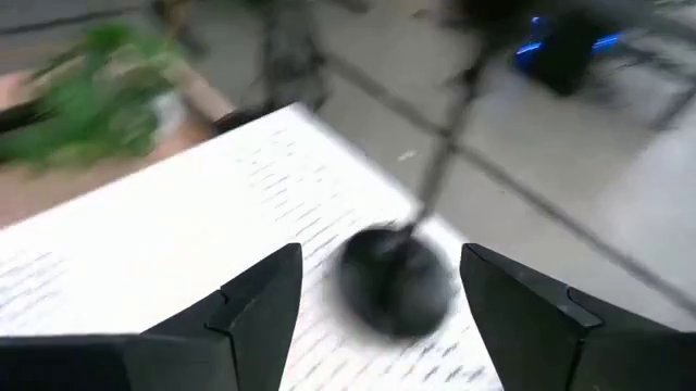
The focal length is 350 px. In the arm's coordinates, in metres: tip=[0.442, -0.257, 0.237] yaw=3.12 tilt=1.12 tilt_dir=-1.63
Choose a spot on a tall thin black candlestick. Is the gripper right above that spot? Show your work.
Tall thin black candlestick: pixel (397, 284)
Spot straight below the gripper: (363, 357)
Error right in the image: about 0.017 m
Error up in the image: about 0.035 m
Image right, in the arm's axes = (cos(yaw), sin(yaw)) = (cos(3.12), sin(3.12)) = (-1.000, 0.022)
Image up, in the arm's axes = (-sin(yaw), cos(yaw)) = (-0.022, -1.000)
Move = error right * image right + error up * image up = 0.017 * (-1.000, 0.022) + 0.035 * (-0.022, -1.000) = (-0.018, -0.035) m
New position = tip + move = (0.442, -0.257) + (-0.018, -0.035) = (0.424, -0.292) m
Length of the move = sqrt((-0.018)^2 + (-0.035)^2) = 0.039 m
Lined up (within 0.02 m)? 0.039 >= 0.02, so no
